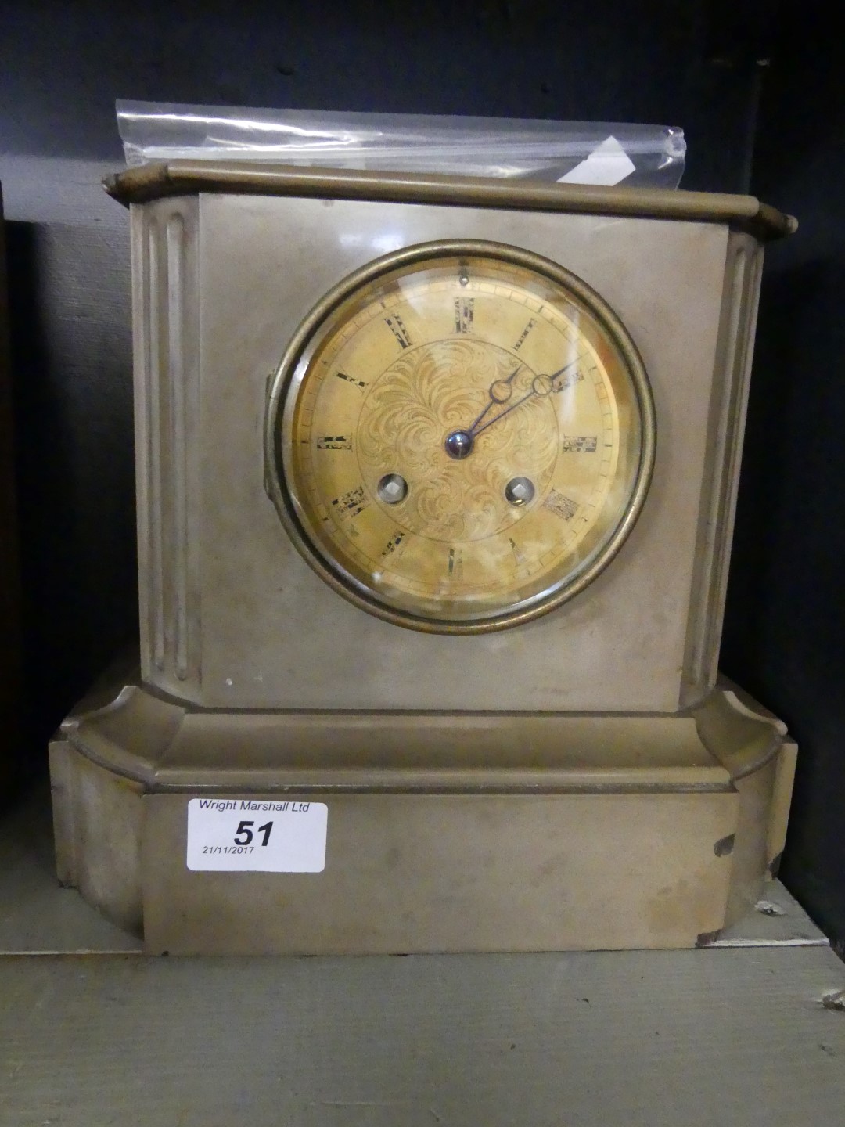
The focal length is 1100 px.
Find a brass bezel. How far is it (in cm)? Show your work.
Location: (289, 378)
Opposite edges: (265, 483), (647, 378)
Apparent size = √((647 - 265)² + (483 - 378)²) = 396 px
Actual size ≈ 11.4 cm
Depth = focal length · actual size / apparent size = 1100 · 11.4 / 396 = 31.7 cm
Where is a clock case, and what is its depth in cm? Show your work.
Location: (383, 708)
Opposite edges: (389, 178), (451, 945)
Apparent size = √((451 - 389)² + (945 - 178)²) = 770 px
Actual size ≈ 22.6 cm
Depth = focal length · actual size / apparent size = 1100 · 22.6 / 770 = 32.3 cm
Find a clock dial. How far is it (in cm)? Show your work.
Location: (460, 435)
Opposite edges: (355, 601), (565, 273)
Apparent size = √((565 - 355)² + (601 - 273)²) = 389 px
Actual size ≈ 11.4 cm
Depth = focal length · actual size / apparent size = 1100 · 11.4 / 389 = 32.2 cm
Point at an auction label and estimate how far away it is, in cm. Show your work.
Location: (256, 835)
Opposite edges: (188, 834), (325, 837)
Apparent size = √((325 - 188)² + (837 - 834)²) = 137 px
Actual size ≈ 3.9 cm
Depth = focal length · actual size / apparent size = 1100 · 3.9 / 137 = 31.3 cm
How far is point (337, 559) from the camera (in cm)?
32.5
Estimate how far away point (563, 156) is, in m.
0.347
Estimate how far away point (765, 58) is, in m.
0.400
